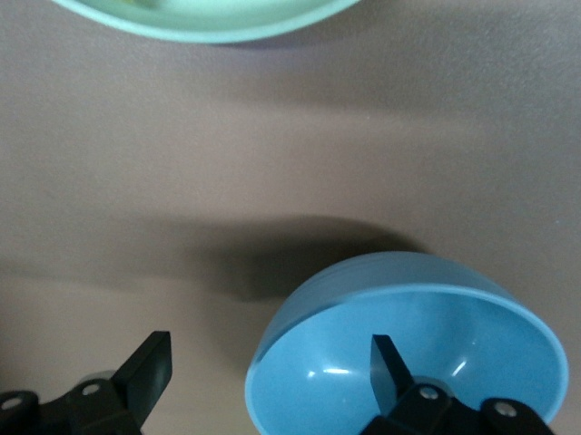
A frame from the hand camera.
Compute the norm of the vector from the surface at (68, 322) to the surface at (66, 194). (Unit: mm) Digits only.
91
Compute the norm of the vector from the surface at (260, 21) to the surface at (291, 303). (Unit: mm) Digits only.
106
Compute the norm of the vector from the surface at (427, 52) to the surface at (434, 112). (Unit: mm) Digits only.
24
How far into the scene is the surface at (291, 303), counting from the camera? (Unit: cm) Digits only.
14.9
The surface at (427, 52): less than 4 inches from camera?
no
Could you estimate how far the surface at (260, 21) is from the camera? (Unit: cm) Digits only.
11.4
